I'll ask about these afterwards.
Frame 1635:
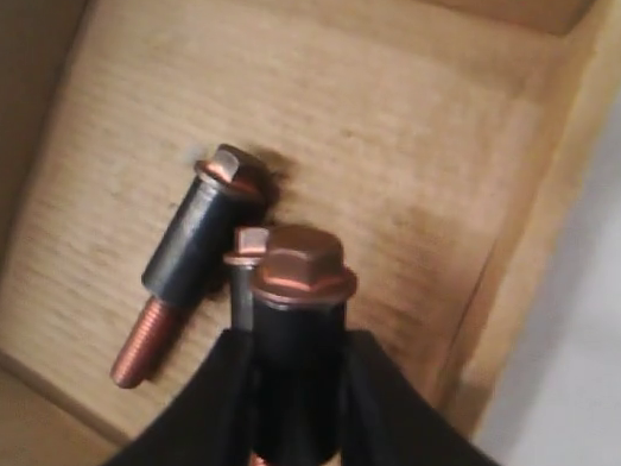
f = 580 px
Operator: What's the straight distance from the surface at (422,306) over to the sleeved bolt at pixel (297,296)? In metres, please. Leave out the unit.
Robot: 0.057
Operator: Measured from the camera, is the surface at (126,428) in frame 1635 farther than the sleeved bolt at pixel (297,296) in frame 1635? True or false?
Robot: True.
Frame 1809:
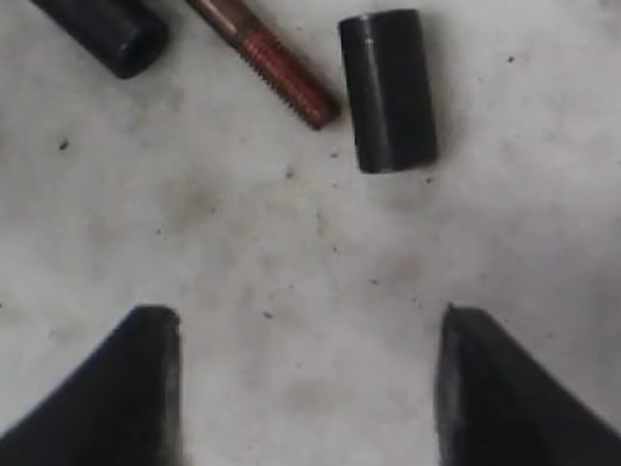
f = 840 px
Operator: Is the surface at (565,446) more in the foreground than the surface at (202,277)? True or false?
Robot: True.
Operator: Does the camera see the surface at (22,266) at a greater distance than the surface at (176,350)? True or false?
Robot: True.
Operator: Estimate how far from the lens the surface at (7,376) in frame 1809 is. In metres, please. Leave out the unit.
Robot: 0.246
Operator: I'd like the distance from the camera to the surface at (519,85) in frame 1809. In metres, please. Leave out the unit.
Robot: 0.180
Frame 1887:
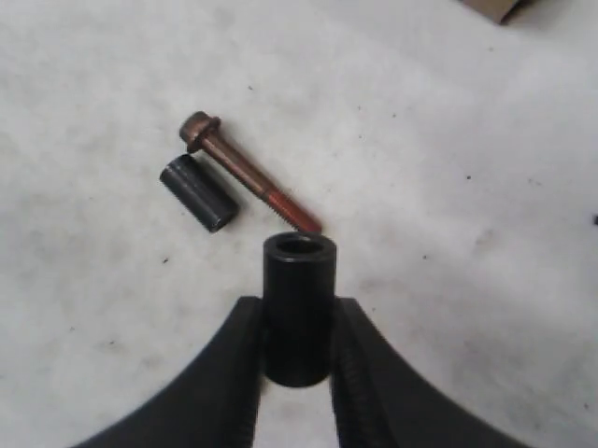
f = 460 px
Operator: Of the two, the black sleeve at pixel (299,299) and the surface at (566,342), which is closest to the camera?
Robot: black sleeve at pixel (299,299)
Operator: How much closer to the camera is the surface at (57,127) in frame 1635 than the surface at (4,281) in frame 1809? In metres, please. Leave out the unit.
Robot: 0.052
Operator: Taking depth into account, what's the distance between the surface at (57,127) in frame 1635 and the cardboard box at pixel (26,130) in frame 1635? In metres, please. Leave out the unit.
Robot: 0.009
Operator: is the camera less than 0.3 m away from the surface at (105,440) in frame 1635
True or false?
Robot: True.
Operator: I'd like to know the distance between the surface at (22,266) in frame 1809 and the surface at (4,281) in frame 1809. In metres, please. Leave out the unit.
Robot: 0.008
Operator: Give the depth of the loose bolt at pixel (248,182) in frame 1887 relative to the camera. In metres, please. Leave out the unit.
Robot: 0.187
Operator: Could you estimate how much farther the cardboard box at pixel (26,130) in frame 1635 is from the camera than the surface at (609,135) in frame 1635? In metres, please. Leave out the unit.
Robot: 0.050
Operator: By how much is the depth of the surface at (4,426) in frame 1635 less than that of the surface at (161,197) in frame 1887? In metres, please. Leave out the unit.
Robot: 0.034
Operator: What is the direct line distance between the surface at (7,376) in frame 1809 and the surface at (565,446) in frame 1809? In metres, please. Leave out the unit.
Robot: 0.196
